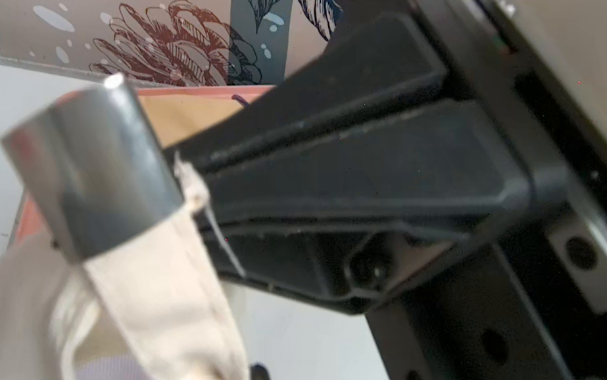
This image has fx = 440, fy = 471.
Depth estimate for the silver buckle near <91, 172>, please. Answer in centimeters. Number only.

6.5

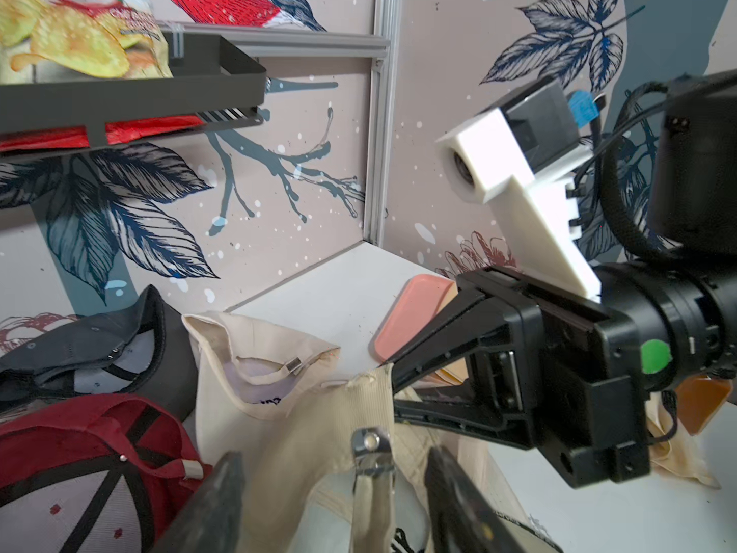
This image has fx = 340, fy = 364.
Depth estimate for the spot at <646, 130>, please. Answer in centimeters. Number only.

55.4

